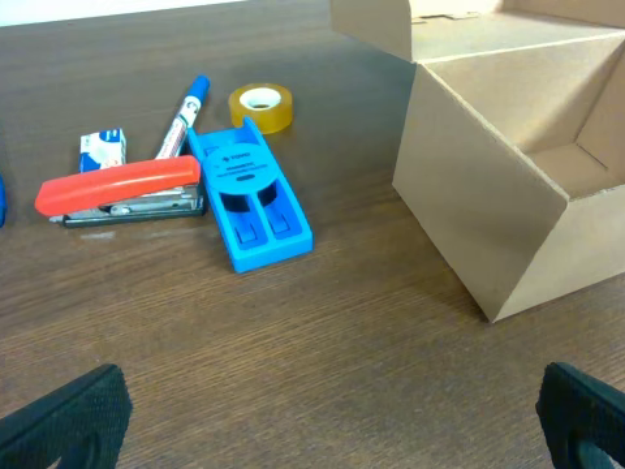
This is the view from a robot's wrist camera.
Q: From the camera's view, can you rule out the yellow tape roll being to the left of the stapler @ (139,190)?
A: yes
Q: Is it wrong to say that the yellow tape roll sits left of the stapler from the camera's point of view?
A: yes
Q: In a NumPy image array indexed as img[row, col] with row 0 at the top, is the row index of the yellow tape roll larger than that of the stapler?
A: no
